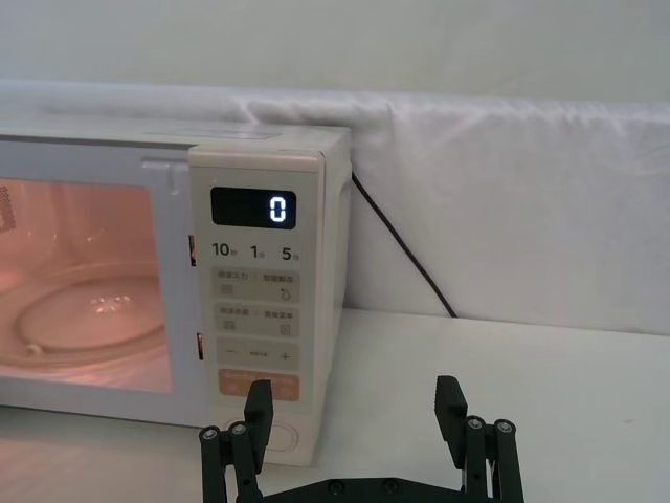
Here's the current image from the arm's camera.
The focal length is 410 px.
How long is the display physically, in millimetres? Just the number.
53
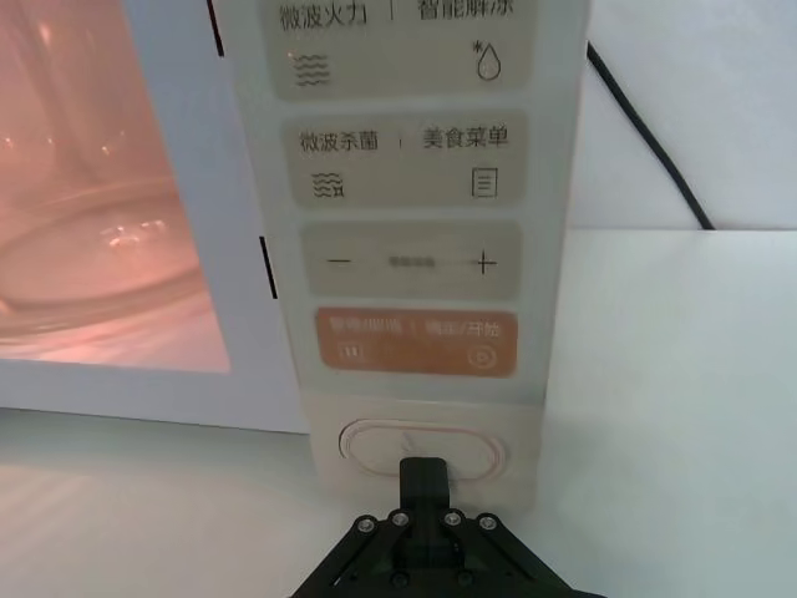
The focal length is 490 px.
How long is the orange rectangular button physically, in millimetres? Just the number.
61
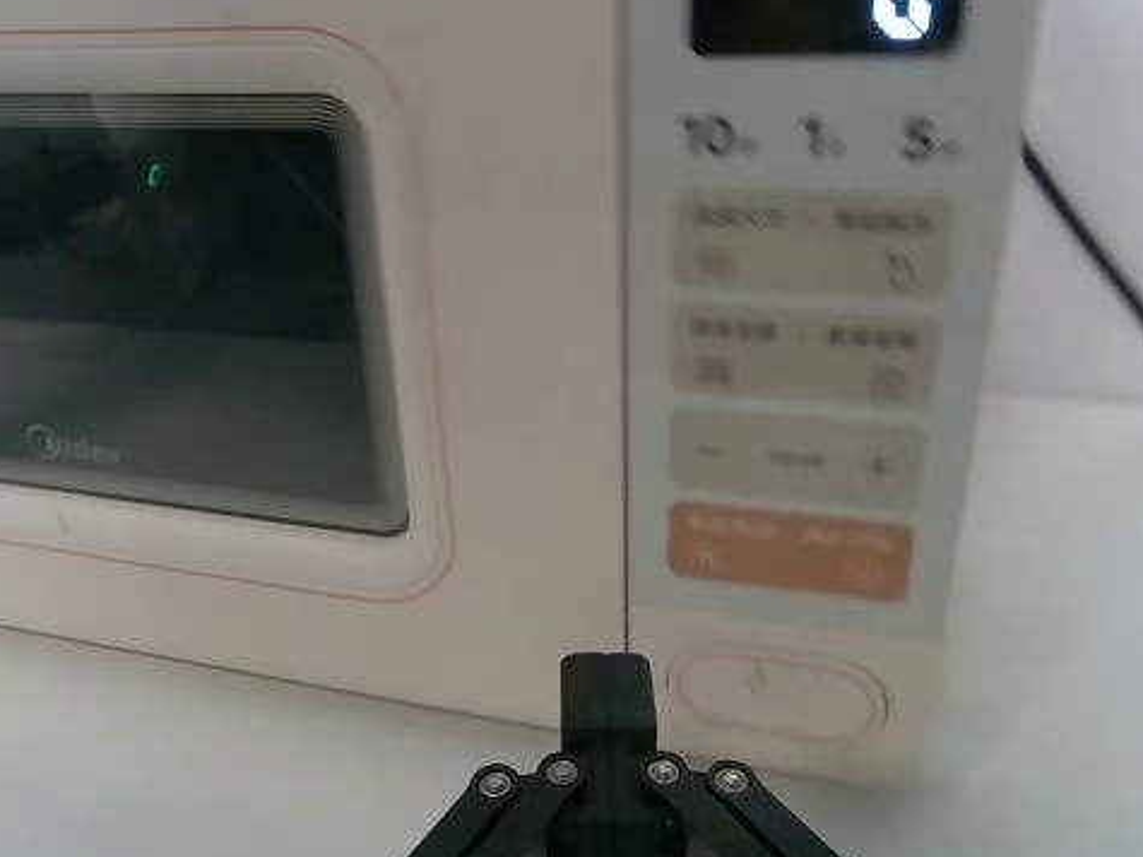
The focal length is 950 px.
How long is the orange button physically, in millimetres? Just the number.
58
